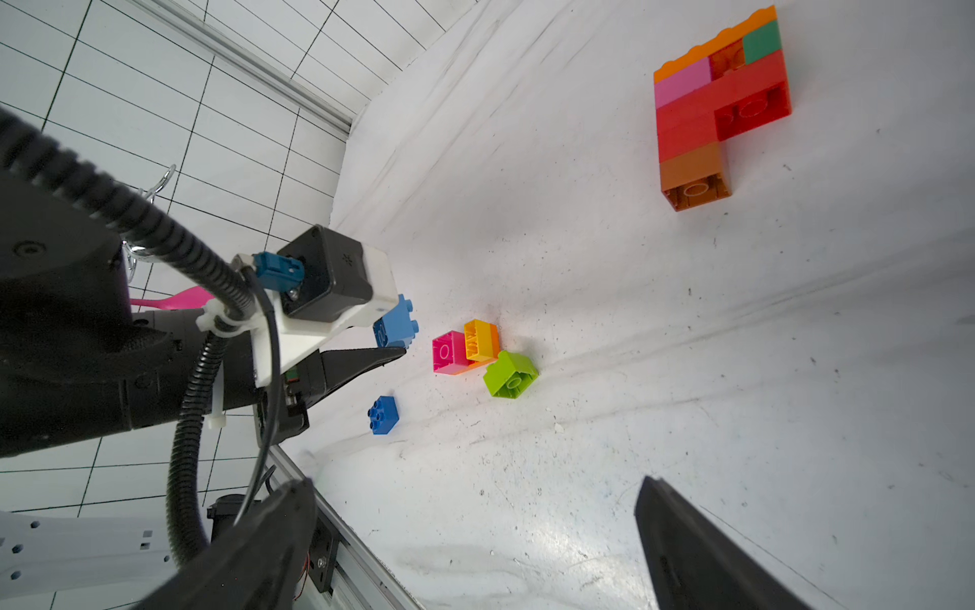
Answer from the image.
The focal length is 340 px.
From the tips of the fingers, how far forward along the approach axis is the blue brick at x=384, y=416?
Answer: 0.246 m.
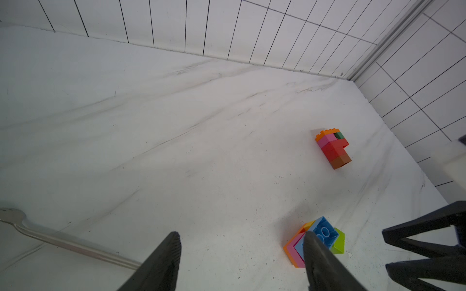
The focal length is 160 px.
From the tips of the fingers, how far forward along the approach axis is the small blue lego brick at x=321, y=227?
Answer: 0.107 m.
